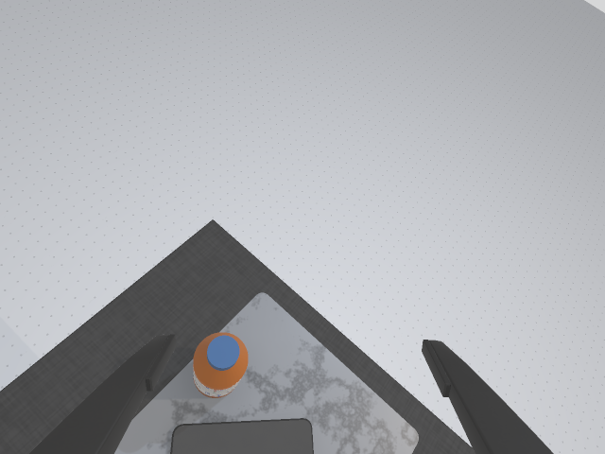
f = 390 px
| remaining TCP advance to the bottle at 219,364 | 17 cm |
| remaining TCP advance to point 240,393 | 25 cm |
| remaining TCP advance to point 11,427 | 18 cm |
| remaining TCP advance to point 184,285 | 33 cm |
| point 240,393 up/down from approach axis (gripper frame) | 24 cm down |
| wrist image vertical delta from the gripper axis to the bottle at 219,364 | 14 cm down |
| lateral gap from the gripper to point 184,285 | 15 cm left |
